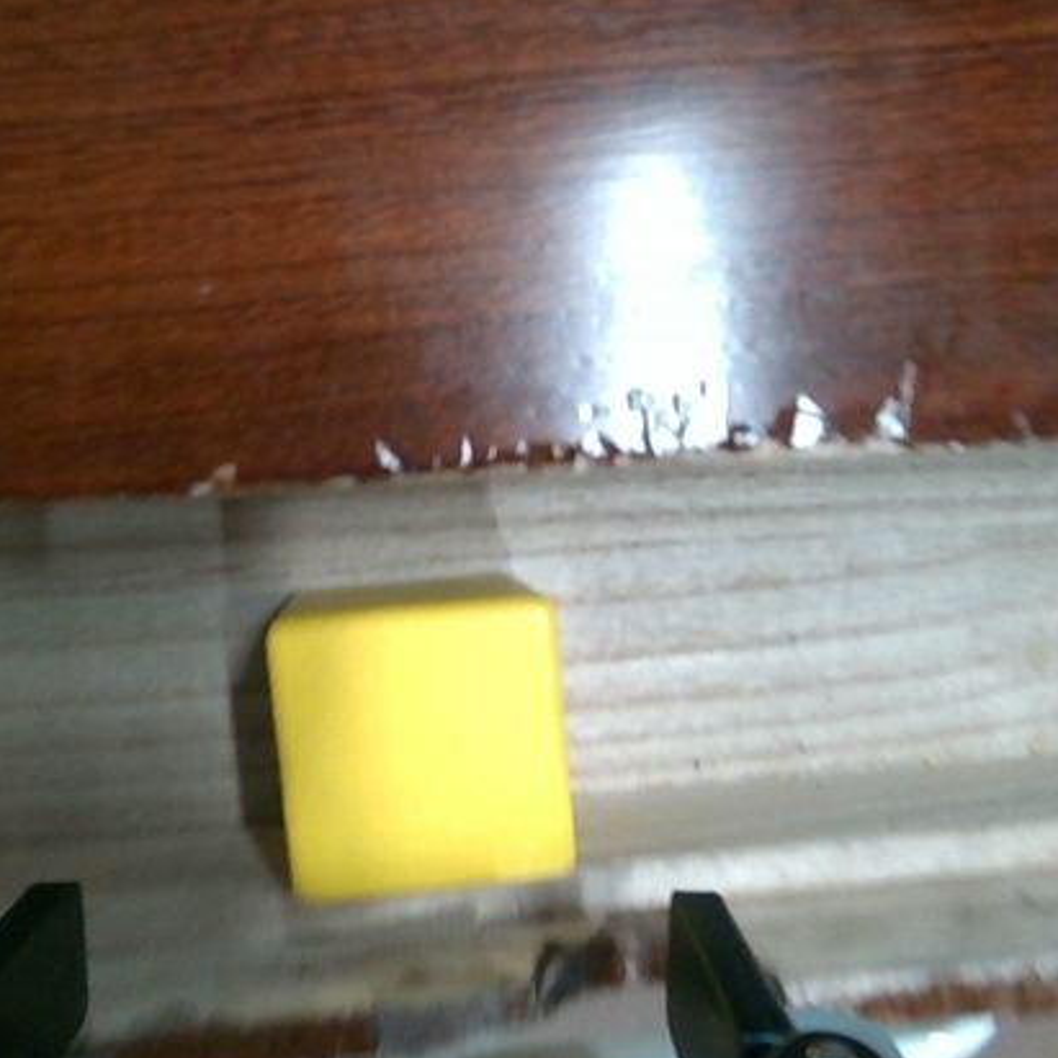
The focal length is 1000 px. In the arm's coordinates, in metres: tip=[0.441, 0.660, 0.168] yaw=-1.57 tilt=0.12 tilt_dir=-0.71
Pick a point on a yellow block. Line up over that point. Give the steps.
Yellow block: at (420, 704)
Where the gripper would land: (385, 903)
Error right in the image ~ 0.006 m
Error up in the image ~ 0.035 m
Image right, in the arm's axes = (cos(yaw), sin(yaw)) = (cos(-1.57), sin(-1.57)) = (0.001, -1.000)
Image up, in the arm's axes = (-sin(yaw), cos(yaw)) = (1.000, 0.001)
Move = error right * image right + error up * image up = 0.006 * (0.001, -1.000) + 0.035 * (1.000, 0.001) = (0.035, -0.006) m
Target = tip + move = (0.441, 0.660) + (0.035, -0.006) = (0.476, 0.654) m
Distance to move = sqrt(0.035**2 + (-0.006)**2) = 0.036 m
Already lined up (within 0.02 m)? 0.036 >= 0.02, so no
